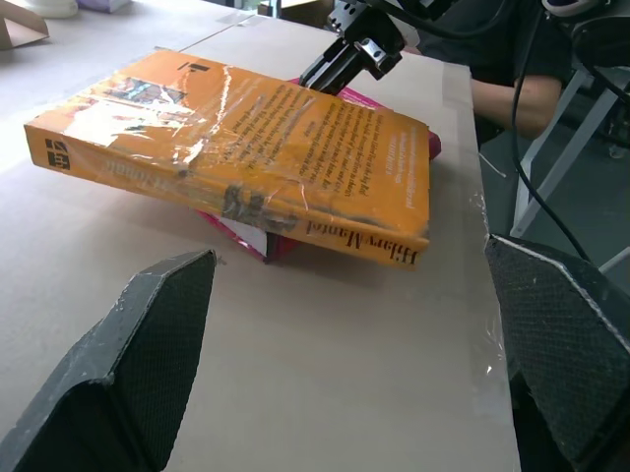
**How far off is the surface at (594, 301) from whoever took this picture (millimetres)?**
64 mm

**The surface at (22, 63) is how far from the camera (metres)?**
0.381 m

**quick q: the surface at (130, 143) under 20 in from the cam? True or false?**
True

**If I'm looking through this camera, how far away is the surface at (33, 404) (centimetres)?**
5.5 cm

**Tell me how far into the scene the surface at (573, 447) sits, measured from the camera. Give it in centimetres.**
6.6 cm

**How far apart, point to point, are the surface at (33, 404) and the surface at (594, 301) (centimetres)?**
8.8 cm

